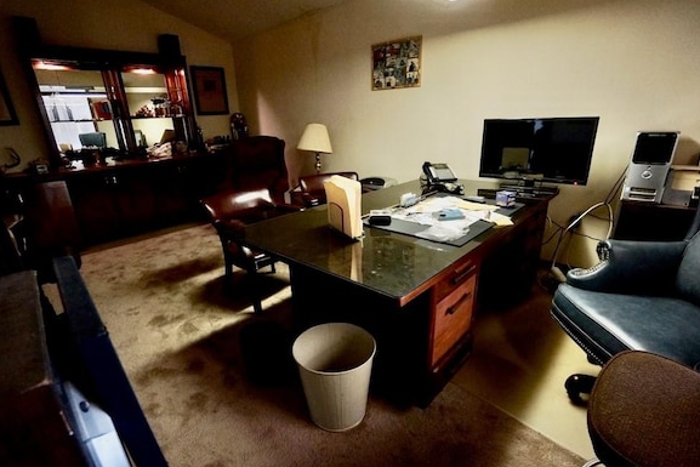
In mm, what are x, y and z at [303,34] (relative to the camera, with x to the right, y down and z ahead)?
(-541, -2310, 3934)

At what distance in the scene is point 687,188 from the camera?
78.4 inches

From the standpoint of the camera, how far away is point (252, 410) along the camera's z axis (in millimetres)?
1546

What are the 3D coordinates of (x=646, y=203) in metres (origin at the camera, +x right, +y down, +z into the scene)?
(1.79, -0.18, 2.07)

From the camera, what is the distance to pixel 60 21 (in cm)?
357

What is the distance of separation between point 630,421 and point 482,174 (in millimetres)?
1861

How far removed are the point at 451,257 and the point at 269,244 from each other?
0.77 metres

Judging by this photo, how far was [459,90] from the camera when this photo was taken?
2.95 meters

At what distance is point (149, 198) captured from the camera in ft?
13.3

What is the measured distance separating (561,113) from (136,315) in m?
3.43

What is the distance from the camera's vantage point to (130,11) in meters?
3.98

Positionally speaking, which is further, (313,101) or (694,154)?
(313,101)

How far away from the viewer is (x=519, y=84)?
2.65m

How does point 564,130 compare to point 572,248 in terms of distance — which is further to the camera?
point 572,248

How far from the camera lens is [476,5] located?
2.69m

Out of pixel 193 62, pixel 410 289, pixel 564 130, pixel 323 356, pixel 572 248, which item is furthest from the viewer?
pixel 193 62

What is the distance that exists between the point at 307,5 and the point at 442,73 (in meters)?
1.73

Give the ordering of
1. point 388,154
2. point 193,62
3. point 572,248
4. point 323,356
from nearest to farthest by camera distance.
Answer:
point 323,356 → point 572,248 → point 388,154 → point 193,62

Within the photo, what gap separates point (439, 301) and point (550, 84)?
2133 millimetres

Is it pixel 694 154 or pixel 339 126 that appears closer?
pixel 694 154

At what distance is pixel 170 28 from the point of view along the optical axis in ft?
14.1

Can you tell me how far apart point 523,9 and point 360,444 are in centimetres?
302

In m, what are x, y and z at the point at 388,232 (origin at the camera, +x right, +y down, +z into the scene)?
(0.18, 0.00, 1.57)
